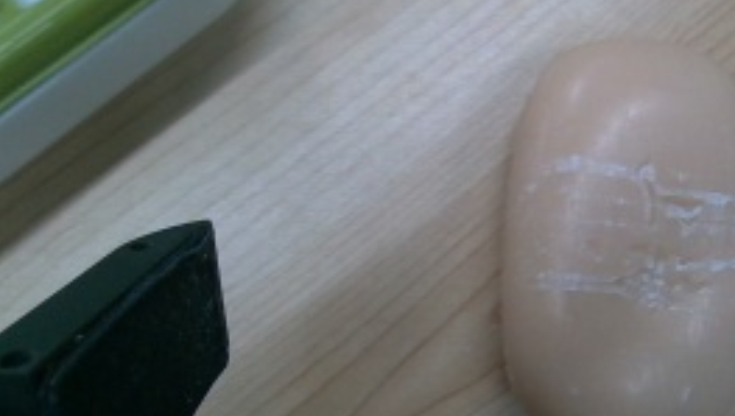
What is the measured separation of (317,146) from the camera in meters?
0.149

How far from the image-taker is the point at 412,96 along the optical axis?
0.489 feet

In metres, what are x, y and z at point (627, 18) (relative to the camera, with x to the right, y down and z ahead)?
(0.066, -0.049, 0.149)

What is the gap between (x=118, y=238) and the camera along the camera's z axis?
149mm

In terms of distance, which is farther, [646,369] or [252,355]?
[252,355]

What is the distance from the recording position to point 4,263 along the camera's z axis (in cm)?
15.0

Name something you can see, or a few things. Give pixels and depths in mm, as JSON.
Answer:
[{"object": "green soap dish", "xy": [18, 23], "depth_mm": 119}]

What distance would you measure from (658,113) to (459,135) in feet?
0.152

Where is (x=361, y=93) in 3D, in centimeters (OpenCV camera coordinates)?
(-0.1, -2.8, 15.0)

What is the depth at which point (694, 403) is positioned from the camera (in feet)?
0.368

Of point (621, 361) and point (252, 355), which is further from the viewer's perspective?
point (252, 355)

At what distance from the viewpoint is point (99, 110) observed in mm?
153

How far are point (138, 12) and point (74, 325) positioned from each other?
7.7 centimetres

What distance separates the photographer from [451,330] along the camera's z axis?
14.1cm

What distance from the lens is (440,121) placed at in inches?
5.82

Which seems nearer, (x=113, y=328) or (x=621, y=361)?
(x=113, y=328)

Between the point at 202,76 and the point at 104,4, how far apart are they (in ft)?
0.111
